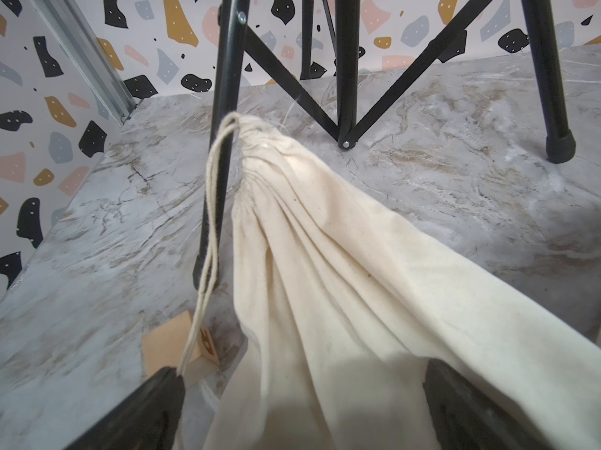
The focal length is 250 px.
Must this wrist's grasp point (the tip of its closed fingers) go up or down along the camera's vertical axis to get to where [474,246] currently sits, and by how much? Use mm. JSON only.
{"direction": "up", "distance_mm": 38}

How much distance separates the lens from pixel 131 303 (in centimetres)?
19.8

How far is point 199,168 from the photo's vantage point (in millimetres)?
292

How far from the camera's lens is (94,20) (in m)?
0.376

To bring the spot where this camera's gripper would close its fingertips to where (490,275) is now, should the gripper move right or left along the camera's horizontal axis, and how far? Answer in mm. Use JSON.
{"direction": "right", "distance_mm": 60}

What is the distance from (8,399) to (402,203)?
316mm

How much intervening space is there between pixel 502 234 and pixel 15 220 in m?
0.486

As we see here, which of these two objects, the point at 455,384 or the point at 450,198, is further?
the point at 450,198

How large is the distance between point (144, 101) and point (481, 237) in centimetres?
50.7

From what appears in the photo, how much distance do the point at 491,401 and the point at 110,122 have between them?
54.5 cm

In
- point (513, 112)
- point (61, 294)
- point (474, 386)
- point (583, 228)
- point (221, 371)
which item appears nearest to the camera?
point (474, 386)

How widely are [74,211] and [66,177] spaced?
109 millimetres

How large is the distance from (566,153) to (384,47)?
29.1 cm

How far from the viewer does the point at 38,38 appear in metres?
0.332

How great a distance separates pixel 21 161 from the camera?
11.84 inches

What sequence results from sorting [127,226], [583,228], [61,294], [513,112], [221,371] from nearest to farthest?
[221,371] < [583,228] < [61,294] < [127,226] < [513,112]

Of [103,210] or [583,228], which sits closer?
[583,228]

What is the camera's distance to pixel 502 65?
353 mm

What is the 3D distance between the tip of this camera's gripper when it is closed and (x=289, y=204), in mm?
67

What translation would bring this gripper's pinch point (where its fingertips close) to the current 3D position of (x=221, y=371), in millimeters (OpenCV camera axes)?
(-52, 34, 66)

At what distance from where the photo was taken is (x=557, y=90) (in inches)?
7.66

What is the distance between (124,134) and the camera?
0.371m

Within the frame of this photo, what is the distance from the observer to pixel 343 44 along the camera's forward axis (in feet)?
0.686

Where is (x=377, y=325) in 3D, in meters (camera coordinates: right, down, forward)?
(0.030, 0.037, 0.097)

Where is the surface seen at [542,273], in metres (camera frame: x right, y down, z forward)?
(0.167, 0.031, 0.171)

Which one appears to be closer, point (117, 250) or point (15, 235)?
point (117, 250)

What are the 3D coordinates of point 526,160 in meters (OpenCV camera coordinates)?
(0.211, -0.056, 0.235)
